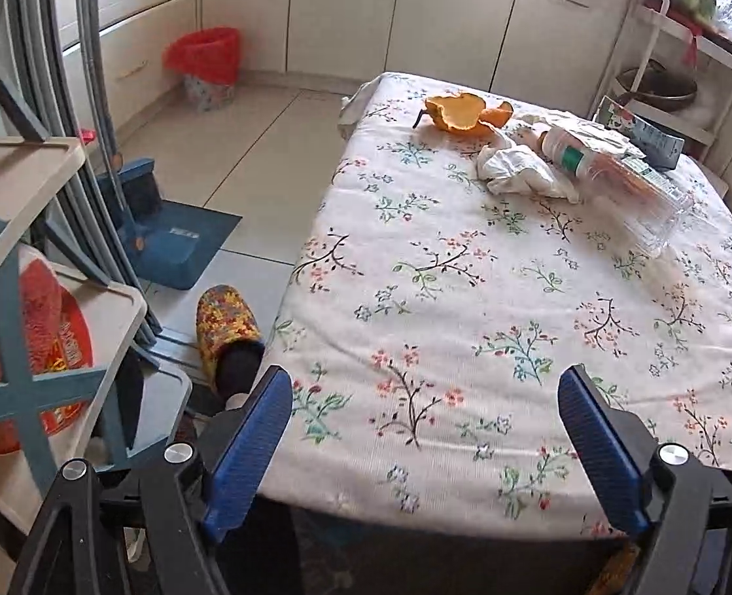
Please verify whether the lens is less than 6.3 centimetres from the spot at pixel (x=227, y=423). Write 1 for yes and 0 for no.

0

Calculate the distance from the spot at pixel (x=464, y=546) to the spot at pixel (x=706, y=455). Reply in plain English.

Looks like 38.4 centimetres.

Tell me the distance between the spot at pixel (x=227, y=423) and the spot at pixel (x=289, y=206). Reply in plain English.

I get 91.9 centimetres.

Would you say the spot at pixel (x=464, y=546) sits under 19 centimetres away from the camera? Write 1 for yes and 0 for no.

0

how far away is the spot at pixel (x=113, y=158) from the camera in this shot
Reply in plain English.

That's 56.0 centimetres.

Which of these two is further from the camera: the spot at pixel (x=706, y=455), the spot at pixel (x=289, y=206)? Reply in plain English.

It would be the spot at pixel (x=289, y=206).

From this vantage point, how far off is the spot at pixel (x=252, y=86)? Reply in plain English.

Close to 135.7 centimetres.

